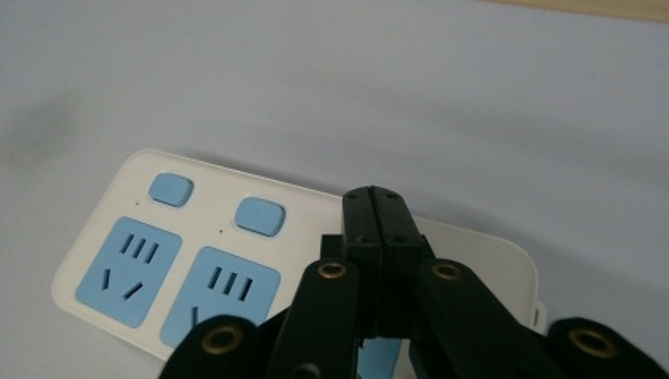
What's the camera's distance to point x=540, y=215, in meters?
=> Around 0.136 meters
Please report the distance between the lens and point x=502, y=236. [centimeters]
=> Around 13.6 centimeters
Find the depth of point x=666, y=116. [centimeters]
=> Around 14.0 centimeters
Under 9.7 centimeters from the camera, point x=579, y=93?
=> No
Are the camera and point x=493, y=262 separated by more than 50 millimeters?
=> Yes
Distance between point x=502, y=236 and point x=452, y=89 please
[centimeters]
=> Around 7.4 centimeters
